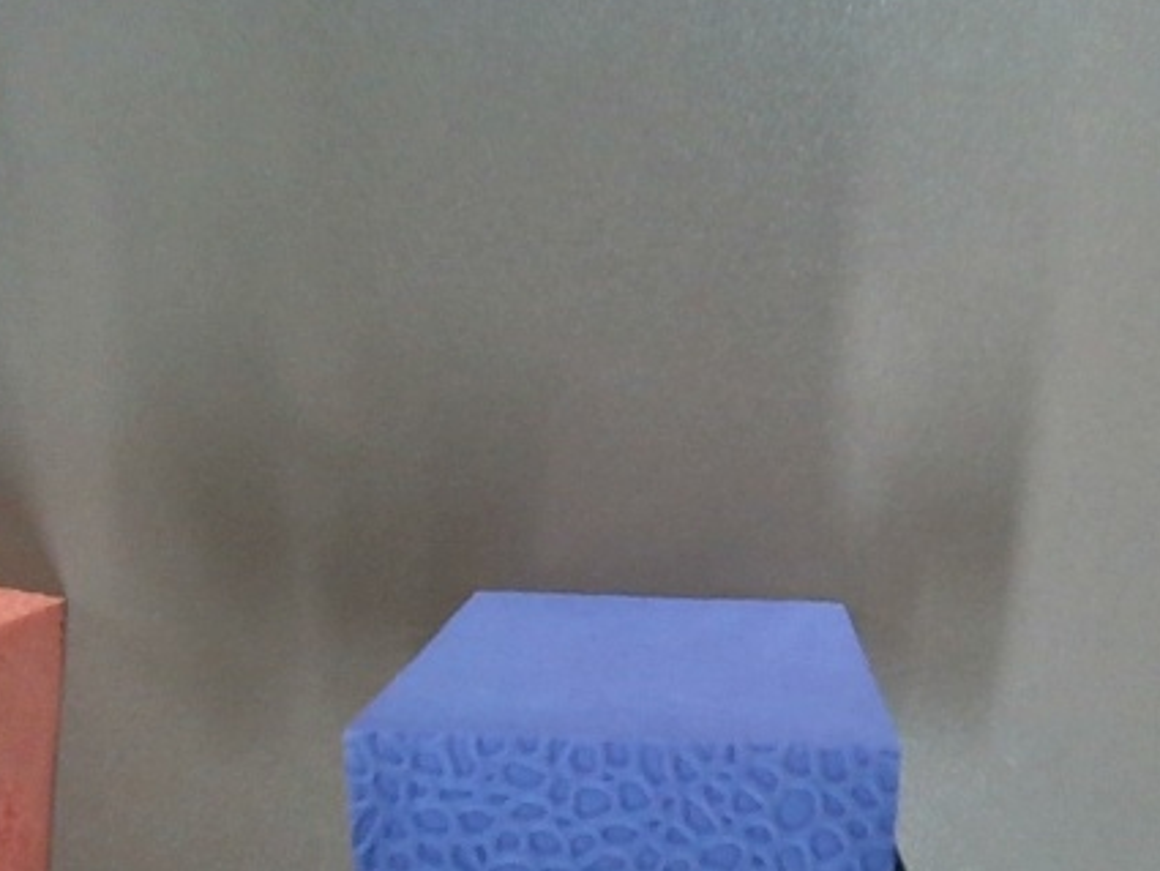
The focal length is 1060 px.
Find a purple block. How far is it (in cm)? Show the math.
Pixel: (626, 801)
Endpoints: (358, 868), (891, 868)
Apparent size = 891 - 358 = 533 px
Physical size ~ 5.8 cm
Distance = focal length * physical size / apparent size = 1060 * 5.8 / 533 = 11.5 cm
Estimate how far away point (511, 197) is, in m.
0.16
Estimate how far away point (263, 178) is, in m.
0.16
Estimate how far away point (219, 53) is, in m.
0.16
